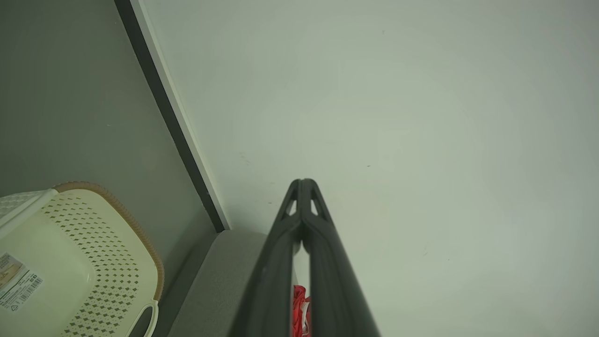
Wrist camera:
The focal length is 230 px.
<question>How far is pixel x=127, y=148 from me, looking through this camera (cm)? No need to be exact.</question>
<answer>53cm</answer>
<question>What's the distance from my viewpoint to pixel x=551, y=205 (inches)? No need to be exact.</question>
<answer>23in</answer>
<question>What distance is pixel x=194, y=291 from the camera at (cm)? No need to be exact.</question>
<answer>60cm</answer>
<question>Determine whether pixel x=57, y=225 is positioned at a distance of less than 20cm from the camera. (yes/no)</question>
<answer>no</answer>
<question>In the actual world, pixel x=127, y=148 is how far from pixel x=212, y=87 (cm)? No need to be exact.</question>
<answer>25cm</answer>
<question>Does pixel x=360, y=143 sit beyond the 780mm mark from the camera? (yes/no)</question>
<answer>no</answer>
